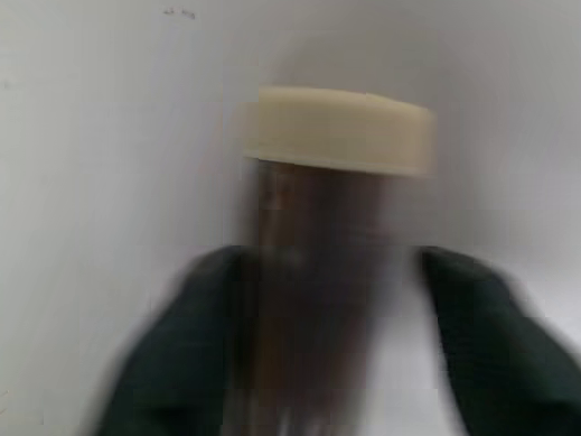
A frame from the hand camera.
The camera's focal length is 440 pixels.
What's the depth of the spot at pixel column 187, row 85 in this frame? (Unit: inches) About 3.9 in.
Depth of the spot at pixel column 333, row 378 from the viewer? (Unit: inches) The spot at pixel column 333, row 378 sits about 3.4 in away.
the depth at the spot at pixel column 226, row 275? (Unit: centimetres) 7.9 cm, roughly.
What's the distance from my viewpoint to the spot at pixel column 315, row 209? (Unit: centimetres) Estimated at 8.0 cm.
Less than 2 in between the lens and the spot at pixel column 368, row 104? No.
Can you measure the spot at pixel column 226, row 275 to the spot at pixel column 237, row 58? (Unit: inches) Around 1.9 in.
